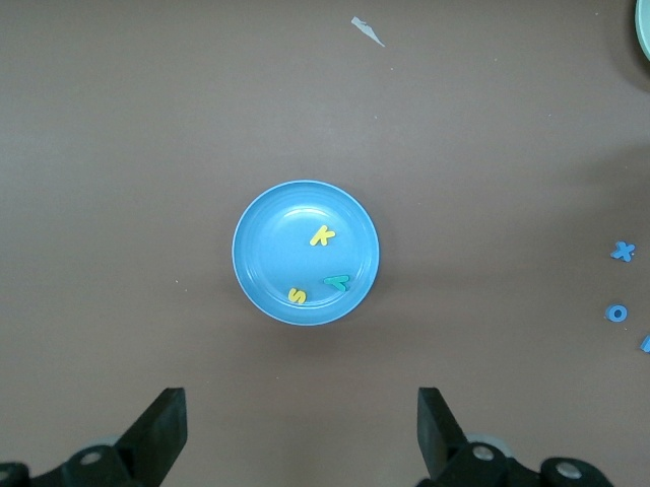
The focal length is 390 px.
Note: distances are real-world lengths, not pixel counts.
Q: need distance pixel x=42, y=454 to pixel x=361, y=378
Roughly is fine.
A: About 507 millimetres.
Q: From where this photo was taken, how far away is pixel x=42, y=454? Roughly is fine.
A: About 604 millimetres.
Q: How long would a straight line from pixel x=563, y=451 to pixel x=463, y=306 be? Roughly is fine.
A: About 273 millimetres.
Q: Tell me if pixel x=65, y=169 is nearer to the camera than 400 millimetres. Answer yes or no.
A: No.
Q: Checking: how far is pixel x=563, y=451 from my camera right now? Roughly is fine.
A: About 582 millimetres.
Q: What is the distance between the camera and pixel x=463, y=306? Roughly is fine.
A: About 556 millimetres.
